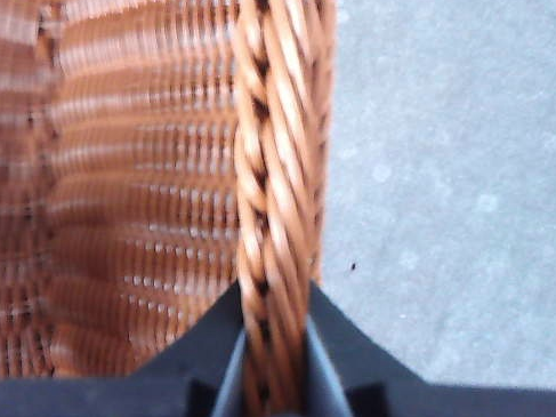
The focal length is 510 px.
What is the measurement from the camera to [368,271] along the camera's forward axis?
31.2 centimetres

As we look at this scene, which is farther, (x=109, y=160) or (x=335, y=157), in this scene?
(x=335, y=157)

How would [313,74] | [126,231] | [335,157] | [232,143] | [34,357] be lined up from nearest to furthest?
[313,74] < [232,143] < [126,231] < [34,357] < [335,157]

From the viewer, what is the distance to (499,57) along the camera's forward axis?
301mm

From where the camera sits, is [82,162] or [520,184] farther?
[520,184]

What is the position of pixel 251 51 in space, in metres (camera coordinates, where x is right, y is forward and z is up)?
(-0.005, 0.092, 0.028)

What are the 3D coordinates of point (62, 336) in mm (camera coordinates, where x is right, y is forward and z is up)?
(-93, 226, -55)

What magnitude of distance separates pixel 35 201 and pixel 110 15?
3.52 inches

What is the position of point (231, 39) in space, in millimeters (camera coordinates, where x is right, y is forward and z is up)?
(-16, 172, 57)

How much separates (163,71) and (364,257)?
0.577 ft

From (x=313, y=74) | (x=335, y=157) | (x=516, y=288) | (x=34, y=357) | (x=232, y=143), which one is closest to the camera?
(x=313, y=74)

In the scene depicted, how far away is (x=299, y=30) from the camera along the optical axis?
0.09 meters

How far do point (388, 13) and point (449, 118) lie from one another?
0.263 ft

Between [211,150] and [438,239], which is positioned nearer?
[211,150]

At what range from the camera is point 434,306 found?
29.8cm

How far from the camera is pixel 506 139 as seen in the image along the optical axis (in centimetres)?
29.5

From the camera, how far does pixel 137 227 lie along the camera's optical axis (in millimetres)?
197

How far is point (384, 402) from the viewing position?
61 millimetres

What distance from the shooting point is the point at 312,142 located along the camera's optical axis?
93 mm

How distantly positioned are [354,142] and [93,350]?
7.60 inches

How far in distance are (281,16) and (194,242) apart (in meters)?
0.11

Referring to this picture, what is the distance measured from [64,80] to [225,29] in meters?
0.09

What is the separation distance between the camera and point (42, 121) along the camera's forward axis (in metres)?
0.23
